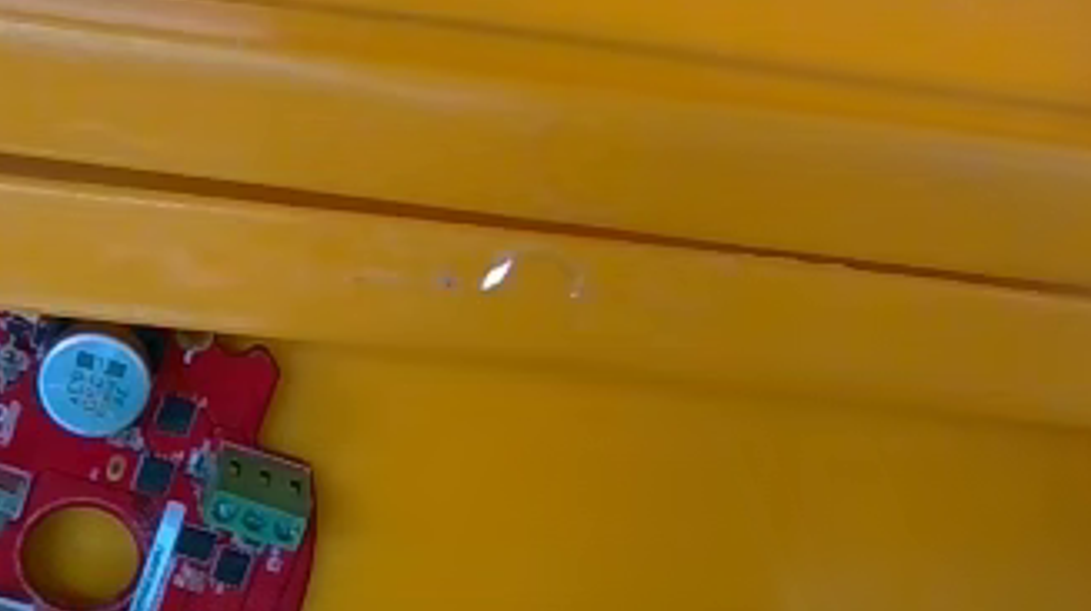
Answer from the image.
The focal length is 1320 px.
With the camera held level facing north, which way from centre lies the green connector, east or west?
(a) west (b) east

(a) west

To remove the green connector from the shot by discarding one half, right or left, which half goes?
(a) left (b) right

(a) left

